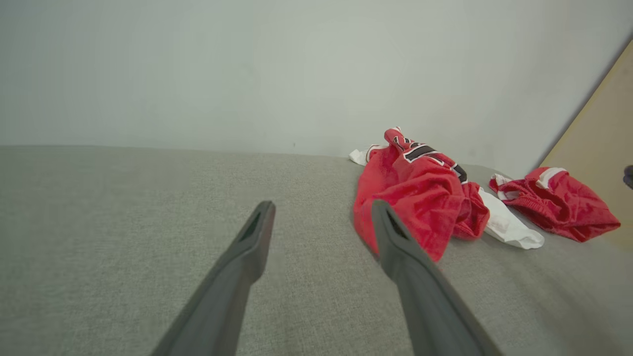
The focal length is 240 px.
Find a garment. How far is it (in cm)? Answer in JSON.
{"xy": [412, 177], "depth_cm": 25.7}
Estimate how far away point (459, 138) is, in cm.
88.4
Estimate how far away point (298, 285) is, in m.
0.188
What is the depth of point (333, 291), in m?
0.190
